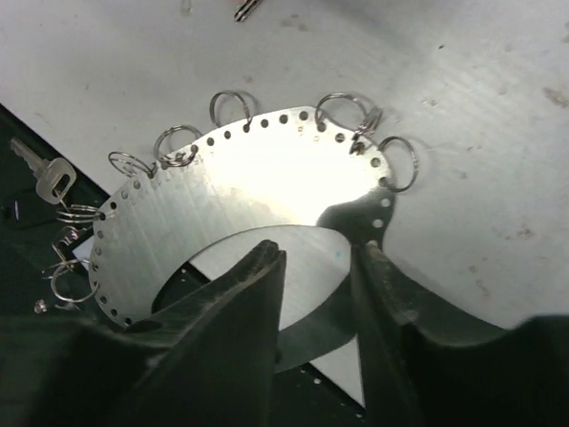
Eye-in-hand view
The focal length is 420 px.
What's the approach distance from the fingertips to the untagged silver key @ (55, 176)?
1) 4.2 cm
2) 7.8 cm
2)
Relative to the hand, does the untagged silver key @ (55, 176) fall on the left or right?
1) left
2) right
1)
